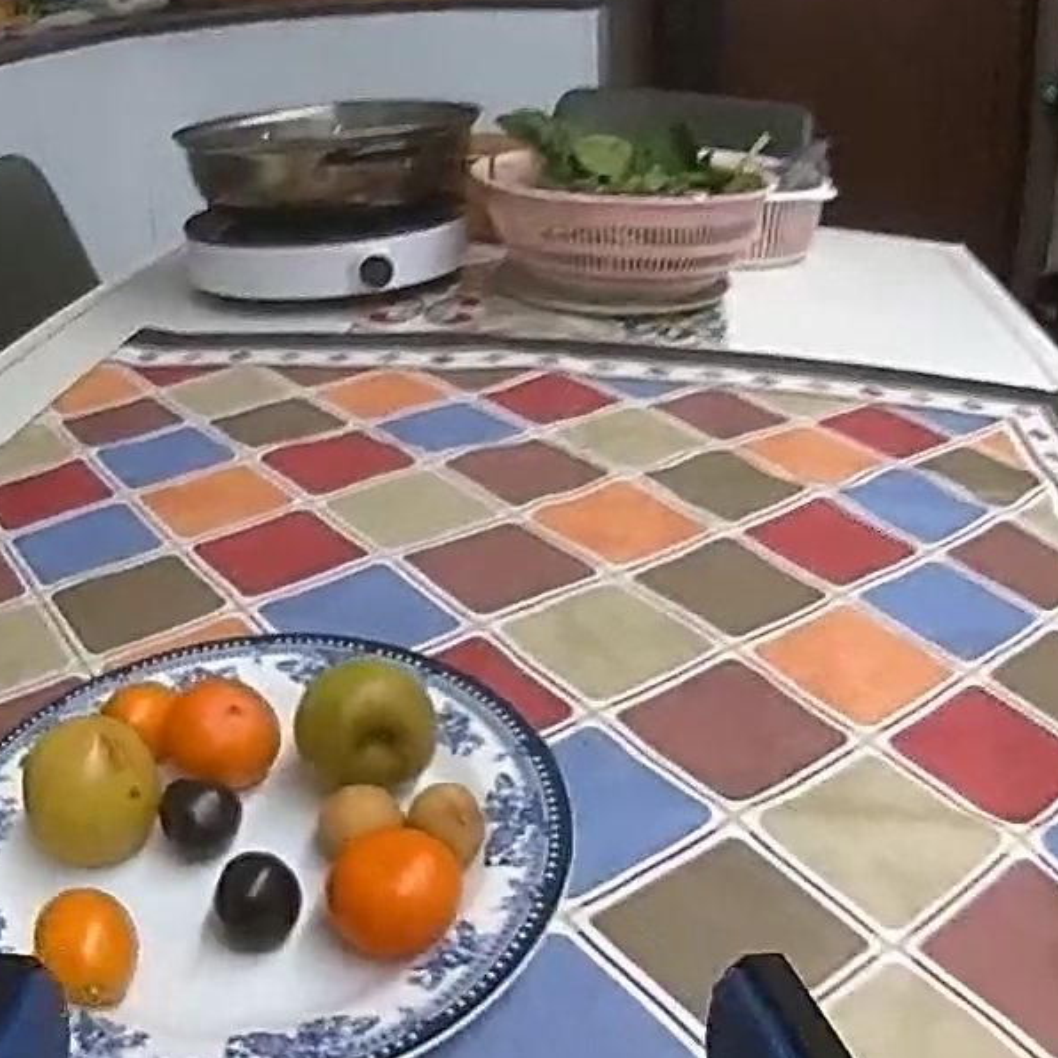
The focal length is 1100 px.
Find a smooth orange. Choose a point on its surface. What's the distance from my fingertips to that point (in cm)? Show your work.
Where the fingertips would meet: at (396, 973), depth ≈ 12.9 cm
Smooth orange: at (394, 877), depth ≈ 31.4 cm
Ahead = object depth - fingertip depth = 31.4 - 12.9 = 18.5 cm
Right of the fingertips ≈ 0.1 cm
Down from the fingertips ≈ 2.3 cm
Total distance = sqrt(ahead^2 + right^2 + down^2) = sqrt(18.5^2 + 0.1^2 + 2.3^2) = 18.6 cm
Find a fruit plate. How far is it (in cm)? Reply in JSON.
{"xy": [208, 1021], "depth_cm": 30.6}
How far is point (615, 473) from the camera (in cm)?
59.0
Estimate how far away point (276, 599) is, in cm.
50.2
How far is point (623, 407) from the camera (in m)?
0.67
